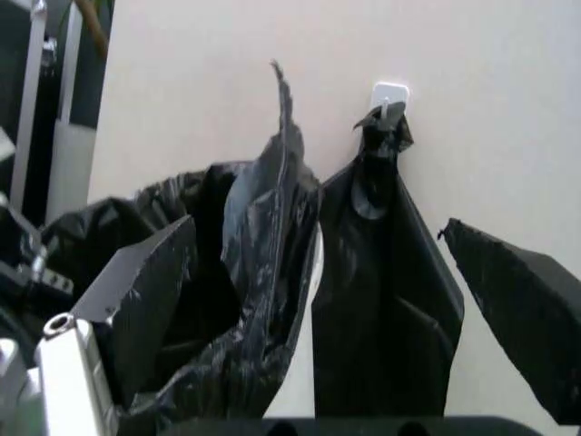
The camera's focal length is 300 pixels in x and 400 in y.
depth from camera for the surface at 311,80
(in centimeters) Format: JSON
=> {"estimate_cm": 46}
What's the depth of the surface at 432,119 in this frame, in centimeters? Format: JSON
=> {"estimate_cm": 40}
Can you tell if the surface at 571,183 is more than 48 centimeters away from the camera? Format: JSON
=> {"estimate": false}
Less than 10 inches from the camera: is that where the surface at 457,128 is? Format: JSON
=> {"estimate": false}
